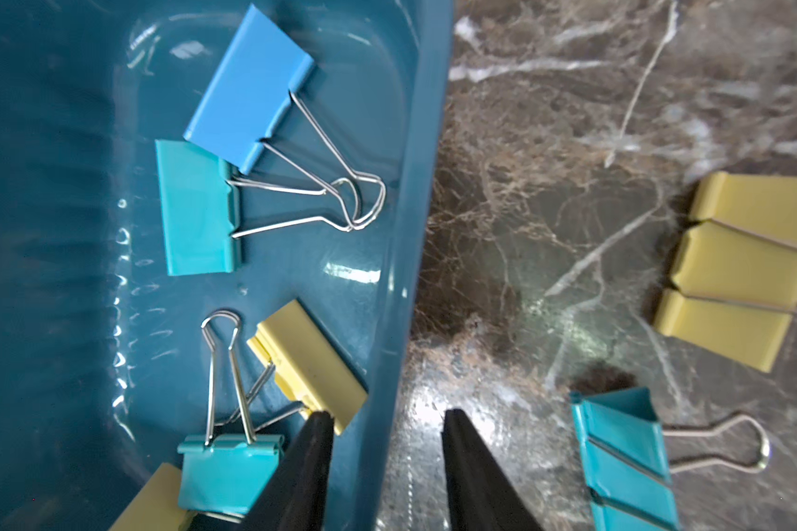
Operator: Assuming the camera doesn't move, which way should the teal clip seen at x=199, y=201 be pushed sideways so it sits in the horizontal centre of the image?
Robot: right
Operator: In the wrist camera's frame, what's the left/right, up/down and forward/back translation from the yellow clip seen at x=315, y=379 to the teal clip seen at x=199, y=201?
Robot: left 4.9 cm, up 6.7 cm, forward 0.5 cm
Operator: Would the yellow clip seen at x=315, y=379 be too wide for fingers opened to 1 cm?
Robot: yes
